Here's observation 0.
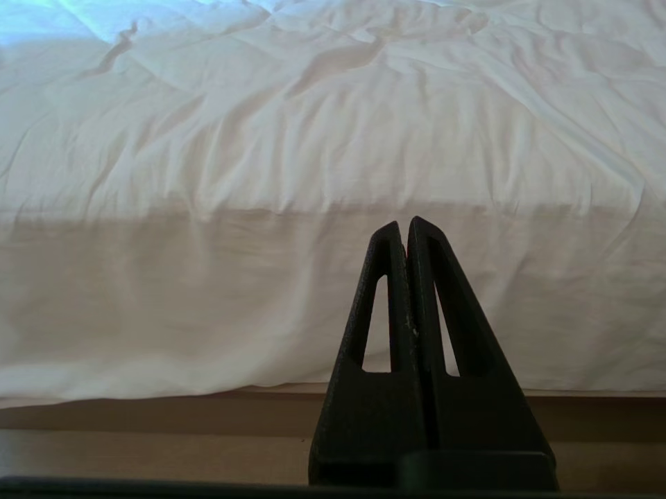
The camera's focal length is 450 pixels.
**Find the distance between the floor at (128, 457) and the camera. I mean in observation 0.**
799 mm

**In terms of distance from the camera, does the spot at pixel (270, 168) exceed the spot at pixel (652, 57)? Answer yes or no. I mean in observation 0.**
No

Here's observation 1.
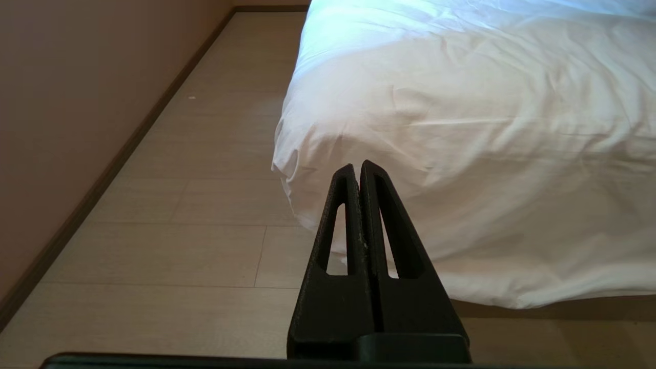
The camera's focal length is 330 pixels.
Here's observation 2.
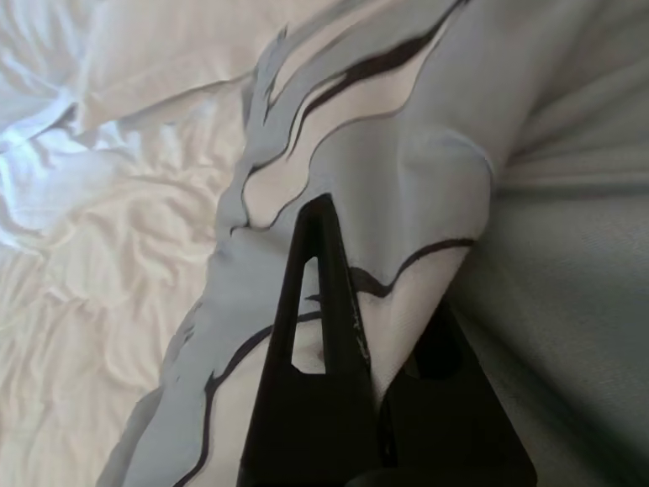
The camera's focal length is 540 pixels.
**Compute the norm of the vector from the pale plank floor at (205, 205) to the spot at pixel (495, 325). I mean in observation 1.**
854 mm

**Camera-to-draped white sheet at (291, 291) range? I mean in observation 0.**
386 mm

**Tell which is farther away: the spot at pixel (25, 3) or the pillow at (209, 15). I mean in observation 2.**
The spot at pixel (25, 3)

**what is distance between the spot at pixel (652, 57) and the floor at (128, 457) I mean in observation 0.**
955 mm

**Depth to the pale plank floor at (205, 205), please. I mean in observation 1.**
1027 mm

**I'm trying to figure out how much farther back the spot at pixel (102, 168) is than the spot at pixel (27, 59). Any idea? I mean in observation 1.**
244 mm

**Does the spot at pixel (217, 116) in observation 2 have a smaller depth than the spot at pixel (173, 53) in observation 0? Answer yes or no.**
No

